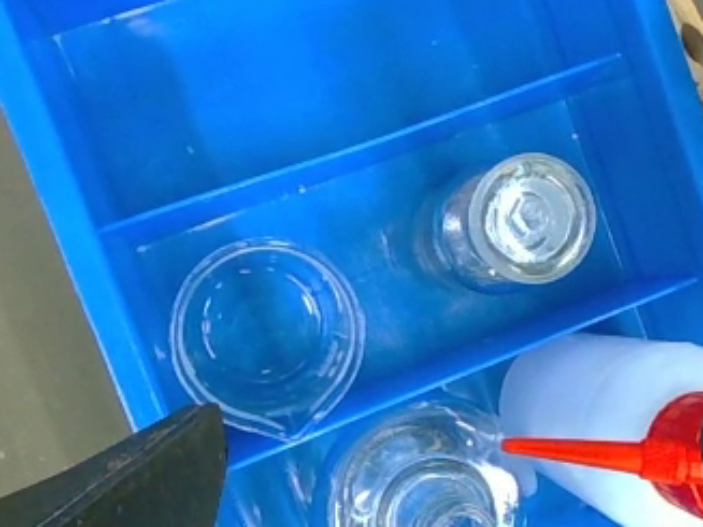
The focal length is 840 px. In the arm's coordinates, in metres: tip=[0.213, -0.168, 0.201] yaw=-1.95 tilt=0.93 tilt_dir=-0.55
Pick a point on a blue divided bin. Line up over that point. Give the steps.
Blue divided bin: at (282, 63)
Spot straight below the gripper: (370, 391)
Gap right in the image ≈ -0.030 m
Gap up in the image ≈ 0.124 m
Image right, in the arm's axes = (cos(yaw), sin(yaw)) = (cos(-1.95), sin(-1.95)) = (-0.370, -0.929)
Image up, in the arm's axes = (-sin(yaw), cos(yaw)) = (0.929, -0.370)
Move = gap right × image right + gap up × image up = -0.030 × (-0.370, -0.929) + 0.124 × (0.929, -0.370) = (0.126, -0.018) m
Target = tip + move = (0.213, -0.168) + (0.126, -0.018) = (0.339, -0.186) m
Length of the move = √(0.126² + (-0.018)²) = 0.127 m
Lined up before moving (within 0.02 m)? 0.127 ≥ 0.02, so no
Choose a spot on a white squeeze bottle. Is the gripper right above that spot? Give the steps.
White squeeze bottle: at (626, 401)
Spot straight below the gripper: (370, 391)
Gap right in the image ≈ 0.066 m
Gap up in the image ≈ -0.001 m
Image right, in the arm's axes = (cos(yaw), sin(yaw)) = (cos(-1.95), sin(-1.95)) = (-0.370, -0.929)
Image up, in the arm's axes = (-sin(yaw), cos(yaw)) = (0.929, -0.370)
Move = gap right × image right + gap up × image up = 0.066 × (-0.370, -0.929) + (-0.001) × (0.929, -0.370) = (-0.025, -0.061) m
Target = tip + move = (0.213, -0.168) + (-0.025, -0.061) = (0.188, -0.229) m
Length of the move = √((-0.025)² + (-0.061)²) = 0.066 m
Lined up (within 0.02 m)? 0.066 ≥ 0.02, so no
